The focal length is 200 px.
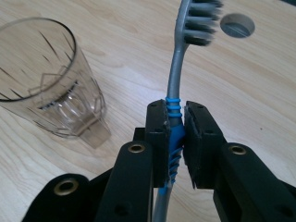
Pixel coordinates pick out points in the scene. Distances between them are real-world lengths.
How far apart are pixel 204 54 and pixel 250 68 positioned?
6.2 centimetres

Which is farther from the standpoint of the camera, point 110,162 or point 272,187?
point 110,162

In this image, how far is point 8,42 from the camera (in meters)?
0.172

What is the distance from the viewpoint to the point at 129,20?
11.89 inches

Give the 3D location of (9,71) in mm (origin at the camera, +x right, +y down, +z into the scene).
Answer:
(-121, -34, 182)

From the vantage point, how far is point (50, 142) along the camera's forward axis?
230 millimetres

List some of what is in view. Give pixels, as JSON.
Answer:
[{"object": "clear glass mug", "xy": [36, 79]}]

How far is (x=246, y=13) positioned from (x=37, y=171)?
34.8 centimetres

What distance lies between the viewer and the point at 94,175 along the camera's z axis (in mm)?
211

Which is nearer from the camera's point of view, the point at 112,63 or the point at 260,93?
the point at 260,93

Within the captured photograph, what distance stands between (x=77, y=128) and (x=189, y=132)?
0.485 feet

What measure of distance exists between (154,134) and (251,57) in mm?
241

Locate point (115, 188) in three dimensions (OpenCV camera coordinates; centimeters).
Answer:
(-0.9, 2.1, 5.5)

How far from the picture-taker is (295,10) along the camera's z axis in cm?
29.1

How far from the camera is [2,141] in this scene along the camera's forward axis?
9.25 inches

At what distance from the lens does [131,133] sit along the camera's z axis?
0.227 meters

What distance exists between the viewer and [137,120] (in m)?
0.233

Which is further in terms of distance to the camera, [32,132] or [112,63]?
[112,63]
